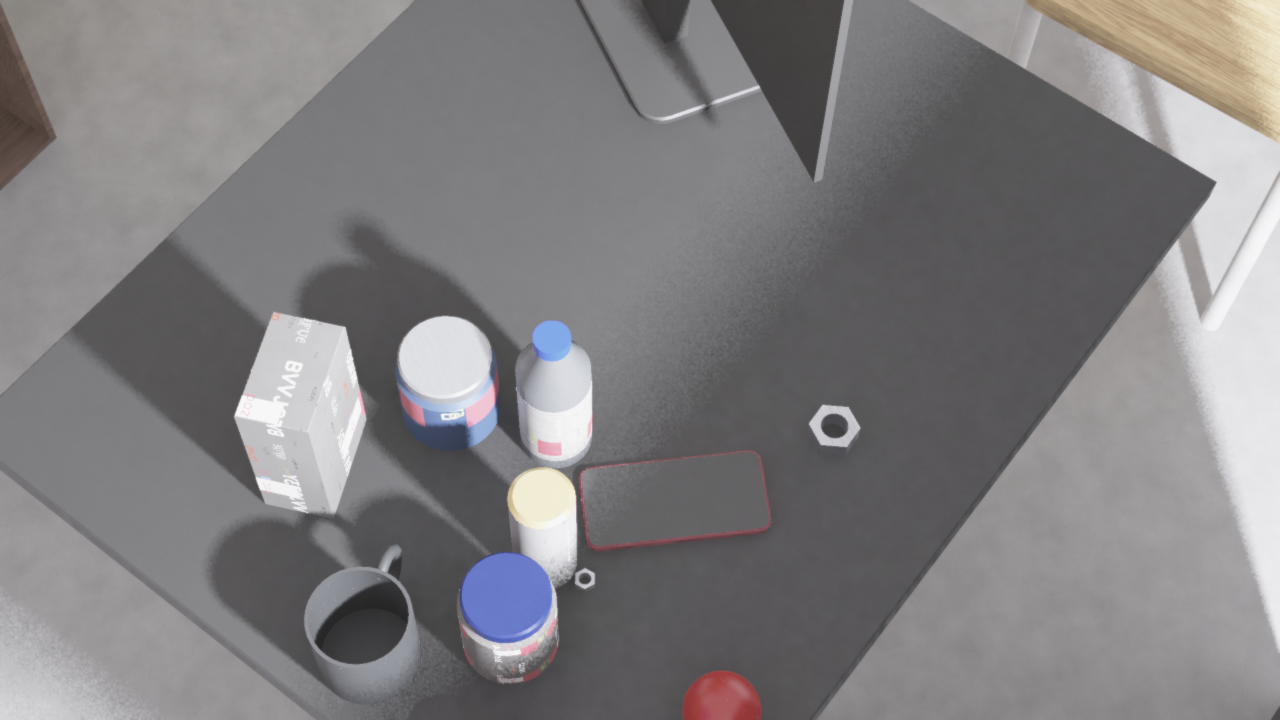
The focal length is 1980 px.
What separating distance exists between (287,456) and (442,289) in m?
0.269

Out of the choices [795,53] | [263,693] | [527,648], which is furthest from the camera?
[263,693]

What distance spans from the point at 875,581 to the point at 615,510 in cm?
22.6

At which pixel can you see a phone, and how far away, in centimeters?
(674,500), 168.6 centimeters

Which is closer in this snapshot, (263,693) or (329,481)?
(329,481)

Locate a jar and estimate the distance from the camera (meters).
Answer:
(508,618), 1.530 meters

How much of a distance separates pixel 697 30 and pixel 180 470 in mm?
651

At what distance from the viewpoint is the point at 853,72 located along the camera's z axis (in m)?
1.915

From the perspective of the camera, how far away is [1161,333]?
2.779 meters

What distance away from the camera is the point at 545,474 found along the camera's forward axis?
1.556m

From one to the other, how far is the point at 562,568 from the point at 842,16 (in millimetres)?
496

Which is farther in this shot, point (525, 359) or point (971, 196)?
point (971, 196)

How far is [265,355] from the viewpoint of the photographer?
1.568 meters

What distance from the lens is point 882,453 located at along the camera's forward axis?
1.719m

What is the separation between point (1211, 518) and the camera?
8.673 feet

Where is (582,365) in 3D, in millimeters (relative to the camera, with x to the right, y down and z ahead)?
(-46, 4, 1602)

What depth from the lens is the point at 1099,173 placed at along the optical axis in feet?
6.114

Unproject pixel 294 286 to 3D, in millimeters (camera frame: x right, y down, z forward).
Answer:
(-312, -66, 1790)

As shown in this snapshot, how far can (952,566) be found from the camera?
8.544 feet
